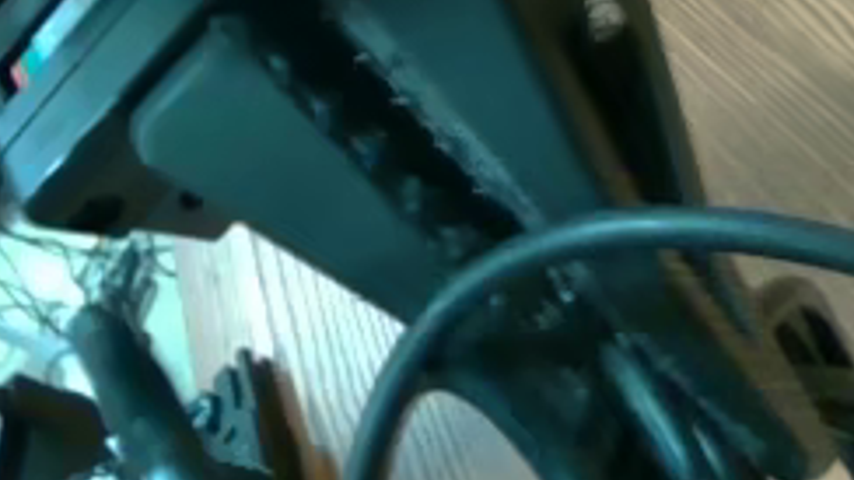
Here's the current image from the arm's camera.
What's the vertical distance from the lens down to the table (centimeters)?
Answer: 31.4 centimetres.
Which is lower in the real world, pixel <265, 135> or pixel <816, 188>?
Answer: Pixel <816, 188>.
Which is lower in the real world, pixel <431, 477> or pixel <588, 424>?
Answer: Pixel <431, 477>.
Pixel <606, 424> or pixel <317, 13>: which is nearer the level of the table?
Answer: Pixel <606, 424>.
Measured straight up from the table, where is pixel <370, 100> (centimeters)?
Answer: 25.1 centimetres.
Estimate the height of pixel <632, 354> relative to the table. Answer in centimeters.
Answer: 22.6 centimetres.
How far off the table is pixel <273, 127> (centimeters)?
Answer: 25.9 centimetres.
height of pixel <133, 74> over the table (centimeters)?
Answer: 27.1 centimetres.
